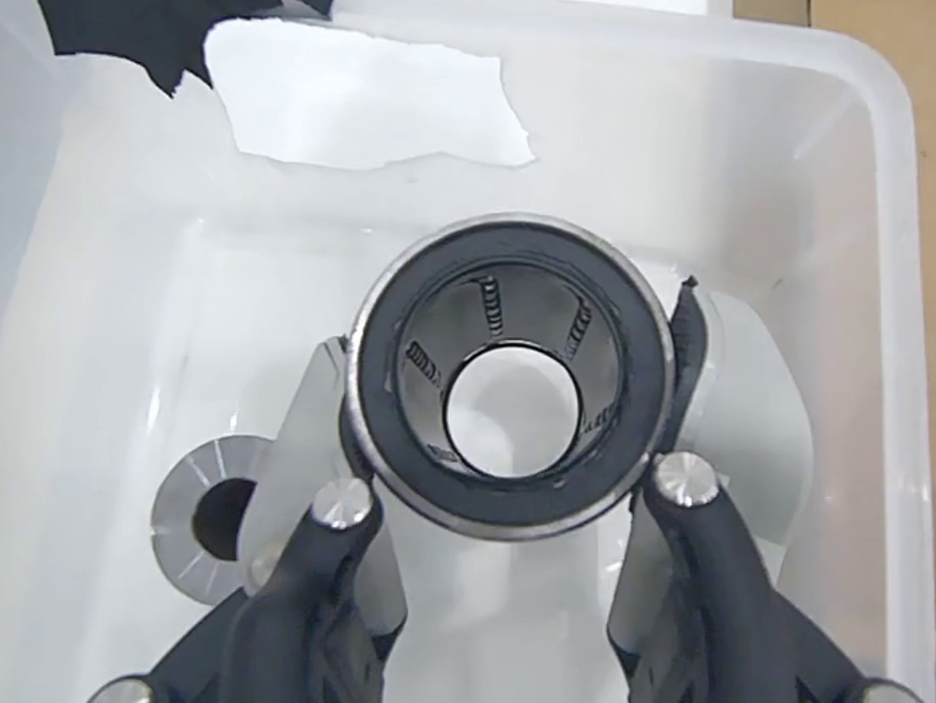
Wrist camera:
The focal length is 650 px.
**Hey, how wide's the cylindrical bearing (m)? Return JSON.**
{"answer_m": 0.051}

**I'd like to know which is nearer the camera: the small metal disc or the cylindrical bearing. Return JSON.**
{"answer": "cylindrical bearing"}

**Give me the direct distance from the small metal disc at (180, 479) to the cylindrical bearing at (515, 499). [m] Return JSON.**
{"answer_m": 0.093}

